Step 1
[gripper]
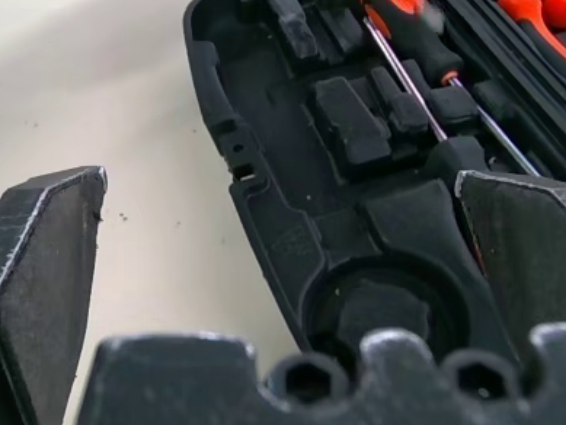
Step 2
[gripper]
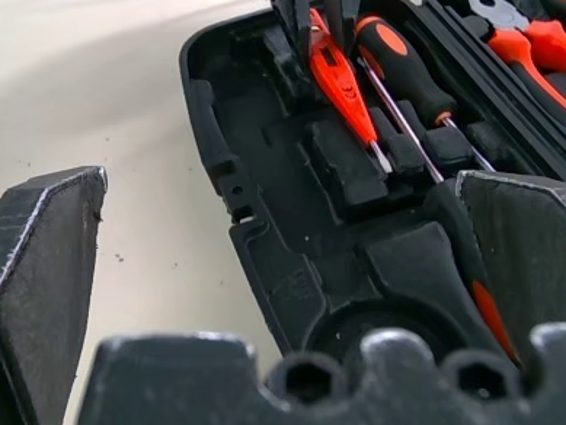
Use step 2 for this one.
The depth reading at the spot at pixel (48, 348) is 70 mm.
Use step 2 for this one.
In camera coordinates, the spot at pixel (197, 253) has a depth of 261 mm.
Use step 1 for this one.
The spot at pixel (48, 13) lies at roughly 356 mm from the camera.
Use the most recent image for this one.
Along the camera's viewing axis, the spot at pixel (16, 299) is 62 mm out.
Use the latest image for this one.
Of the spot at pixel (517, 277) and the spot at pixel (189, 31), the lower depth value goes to the spot at pixel (517, 277).
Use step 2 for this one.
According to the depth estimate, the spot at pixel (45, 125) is 314 mm from the camera.
